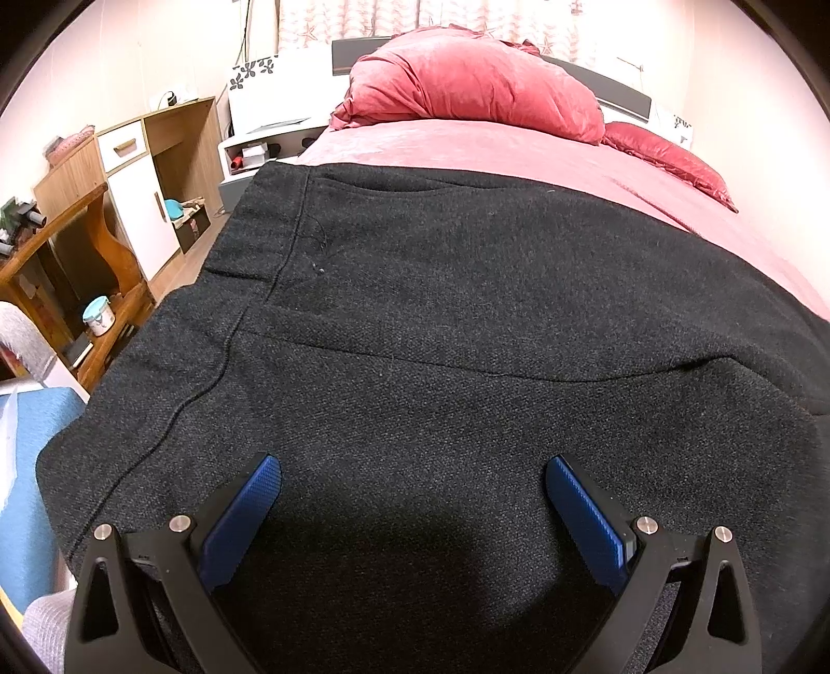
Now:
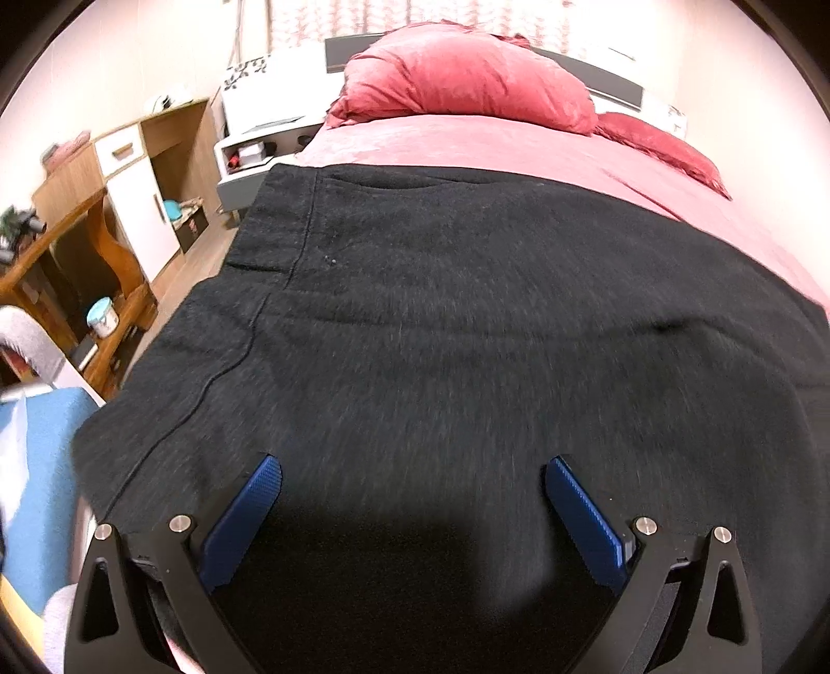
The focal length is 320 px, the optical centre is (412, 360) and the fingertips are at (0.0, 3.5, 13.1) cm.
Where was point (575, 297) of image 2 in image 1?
[591, 325]
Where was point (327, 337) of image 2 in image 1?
[307, 366]
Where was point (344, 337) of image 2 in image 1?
[327, 368]
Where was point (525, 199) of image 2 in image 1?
[535, 206]
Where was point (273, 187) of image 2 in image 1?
[262, 187]
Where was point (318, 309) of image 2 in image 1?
[299, 331]
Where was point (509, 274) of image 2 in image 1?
[517, 291]
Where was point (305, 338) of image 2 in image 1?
[284, 365]
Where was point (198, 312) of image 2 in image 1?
[170, 325]
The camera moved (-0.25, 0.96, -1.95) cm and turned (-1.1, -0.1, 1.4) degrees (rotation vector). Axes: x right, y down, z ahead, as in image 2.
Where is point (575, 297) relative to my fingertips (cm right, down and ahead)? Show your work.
In image 1: (591, 325)
Lens distortion: too large to triangulate
Depth by eye ≈ 15.2 cm
Right of the camera ≈ 8.7 cm
Down from the camera ≈ -3.4 cm
Offset = (right, down, depth) − fingertips = (8.7, -3.4, 15.2) − (0.0, 3.5, 13.1) = (8.7, -6.9, 2.1) cm
Between the fingers? no
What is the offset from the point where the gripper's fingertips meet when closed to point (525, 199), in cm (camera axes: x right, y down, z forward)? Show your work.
In image 1: (535, 206)
Lens distortion: too large to triangulate
Depth by eye ≈ 20.9 cm
Right of the camera ≈ 8.6 cm
Down from the camera ≈ -12.2 cm
Offset = (right, down, depth) − fingertips = (8.6, -12.2, 20.9) − (0.0, 3.5, 13.1) = (8.6, -15.7, 7.8) cm
Between the fingers? no
